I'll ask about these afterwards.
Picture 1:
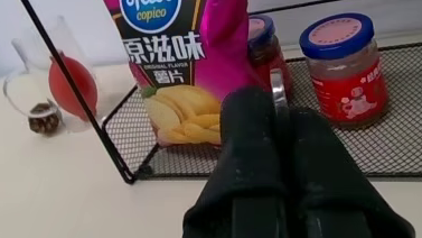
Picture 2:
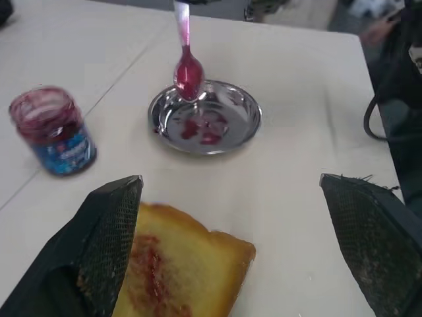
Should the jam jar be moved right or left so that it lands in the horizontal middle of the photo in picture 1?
left
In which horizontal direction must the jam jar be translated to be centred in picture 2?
right
